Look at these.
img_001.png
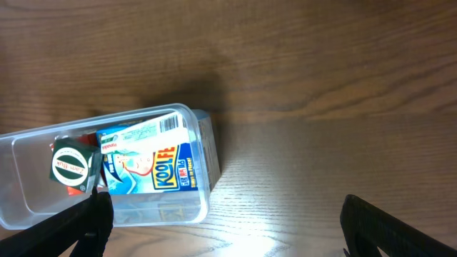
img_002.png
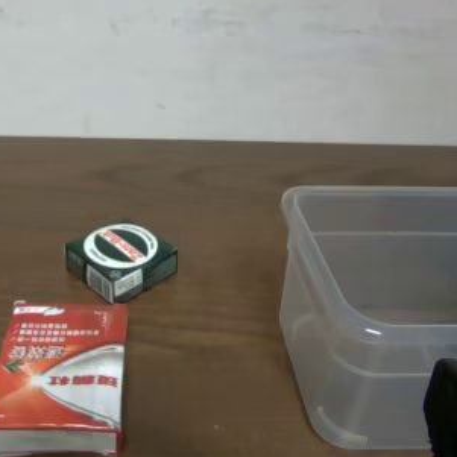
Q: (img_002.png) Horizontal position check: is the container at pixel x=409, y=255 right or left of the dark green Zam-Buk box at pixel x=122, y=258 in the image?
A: right
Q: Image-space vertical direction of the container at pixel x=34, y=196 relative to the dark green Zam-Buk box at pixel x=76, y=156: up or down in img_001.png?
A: down
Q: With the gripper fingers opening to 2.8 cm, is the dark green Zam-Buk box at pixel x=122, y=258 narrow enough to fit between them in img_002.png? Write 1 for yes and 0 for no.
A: 0
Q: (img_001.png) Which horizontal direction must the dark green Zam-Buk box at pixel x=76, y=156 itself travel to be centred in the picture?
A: right
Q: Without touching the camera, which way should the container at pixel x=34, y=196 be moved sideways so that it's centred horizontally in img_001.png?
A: right
